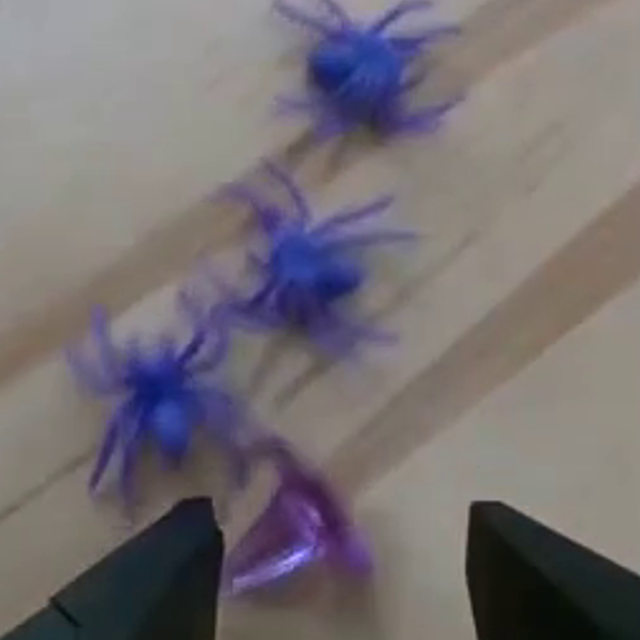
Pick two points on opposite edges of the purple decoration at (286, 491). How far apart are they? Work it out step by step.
True span ~ 2.0 cm
Opposite edges: (280, 441), (297, 571)
Apparent span = sqrt((297 - 280)**2 + (571 - 441)**2) = 131 px
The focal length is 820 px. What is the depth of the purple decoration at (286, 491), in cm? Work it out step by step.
Depth = focal length * true span / apparent span = 820 * 2.0 / 131 = 12.5 cm
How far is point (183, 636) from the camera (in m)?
0.080
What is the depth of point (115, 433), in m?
0.120
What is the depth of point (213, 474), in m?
0.122
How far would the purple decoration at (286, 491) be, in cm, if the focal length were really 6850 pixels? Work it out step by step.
Depth = focal length * true span / apparent span = 6850 * 2.0 / 131 = 104.6 cm
